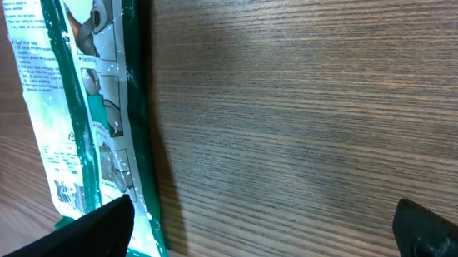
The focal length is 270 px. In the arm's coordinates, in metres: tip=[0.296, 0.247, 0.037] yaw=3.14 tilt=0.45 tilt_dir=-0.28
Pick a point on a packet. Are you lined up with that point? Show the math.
Packet: pixel (82, 88)
Spot straight below the gripper: (304, 155)
Gap right in the picture ≈ -0.156 m
Gap up in the picture ≈ 0.022 m
Picture right, in the arm's axes = (cos(yaw), sin(yaw)) = (cos(3.14), sin(3.14)) = (-1.000, 0.002)
Picture up, in the arm's axes = (-sin(yaw), cos(yaw)) = (-0.002, -1.000)
Move = gap right × picture right + gap up × picture up = -0.156 × (-1.000, 0.002) + 0.022 × (-0.002, -1.000) = (0.156, -0.022) m
Goal = tip + move = (0.296, 0.247) + (0.156, -0.022) = (0.452, 0.225) m
Length of the move = √(0.156² + (-0.022)²) = 0.158 m
Lined up (within 0.02 m)? 0.158 ≥ 0.02, so no
